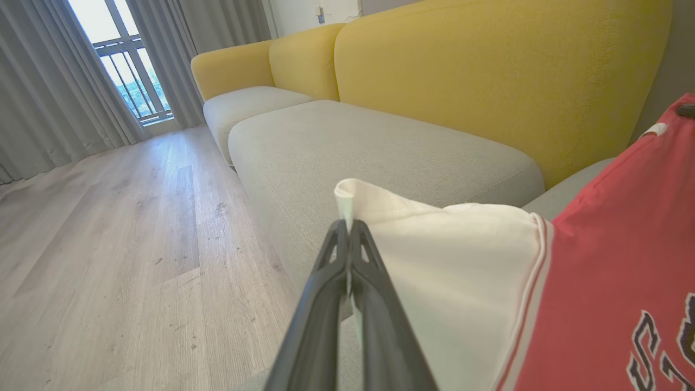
Question: Need to know the nearer one: the point at [59, 94] or the point at [345, 127]. Tell me briefly.
Answer: The point at [345, 127] is the nearer one.

Question: Quick one: the point at [181, 254] or the point at [76, 128], which is farther out from the camera? Tell me briefly.
Answer: The point at [76, 128] is farther.

Question: The point at [138, 353] or the point at [144, 160], farther from camera? Tell me briefly.
Answer: Looks like the point at [144, 160].

Question: dist the point at [345, 127] to the point at [439, 142]? Tell me briefly.
Answer: Best guess: 31.1 cm.

